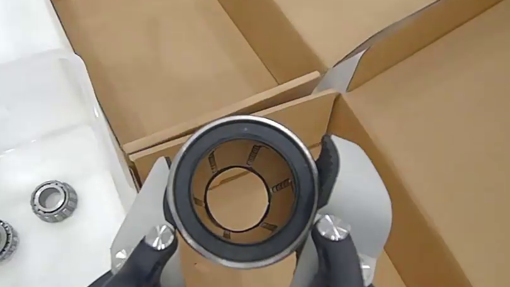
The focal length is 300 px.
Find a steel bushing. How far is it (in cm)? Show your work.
Location: (53, 201)
Edges: (53, 180), (53, 221)
Apparent span = 221 - 180 = 41 px
Physical span ≈ 3.7 cm
Distance from the camera = focal length · physical span / apparent span = 300 · 3.7 / 41 = 27.1 cm
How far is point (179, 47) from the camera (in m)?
0.366
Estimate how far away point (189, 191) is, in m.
0.098
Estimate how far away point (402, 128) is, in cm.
25.8
